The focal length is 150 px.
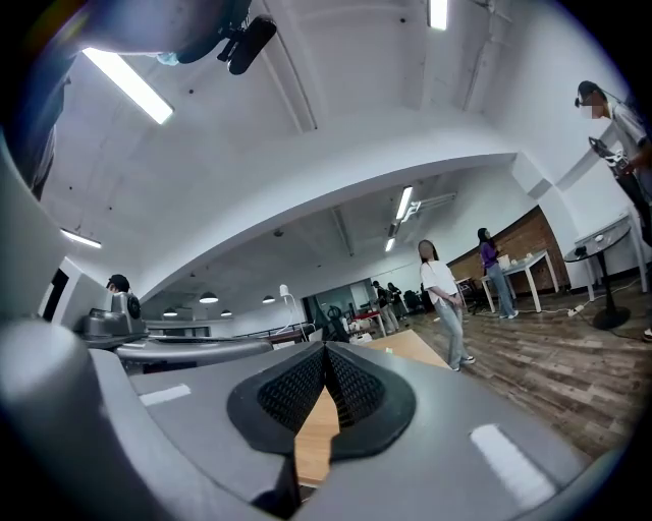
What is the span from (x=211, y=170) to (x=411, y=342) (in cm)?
328.9

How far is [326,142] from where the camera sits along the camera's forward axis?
5.366 feet

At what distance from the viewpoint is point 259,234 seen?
5.546 feet

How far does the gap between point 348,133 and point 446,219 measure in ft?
11.555

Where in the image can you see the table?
(414,346)

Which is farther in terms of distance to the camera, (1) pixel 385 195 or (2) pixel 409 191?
(1) pixel 385 195

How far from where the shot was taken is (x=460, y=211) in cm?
286.7

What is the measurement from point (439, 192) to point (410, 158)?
2.979 meters

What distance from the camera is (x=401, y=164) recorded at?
1.293m

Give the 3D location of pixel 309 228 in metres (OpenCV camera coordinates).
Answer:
(-0.469, -0.936, 4.085)

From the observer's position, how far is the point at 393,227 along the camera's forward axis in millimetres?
3910

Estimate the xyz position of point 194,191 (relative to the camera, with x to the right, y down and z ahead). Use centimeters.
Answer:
(-228.2, -123.0, 202.5)

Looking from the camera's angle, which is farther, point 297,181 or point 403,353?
point 297,181

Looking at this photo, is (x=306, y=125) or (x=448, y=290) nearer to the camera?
(x=448, y=290)

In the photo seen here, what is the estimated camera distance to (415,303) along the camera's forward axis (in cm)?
504.8

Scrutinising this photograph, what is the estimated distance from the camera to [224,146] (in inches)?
65.13

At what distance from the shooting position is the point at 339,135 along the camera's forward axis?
5.312 ft

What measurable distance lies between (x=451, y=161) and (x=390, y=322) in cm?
391.0
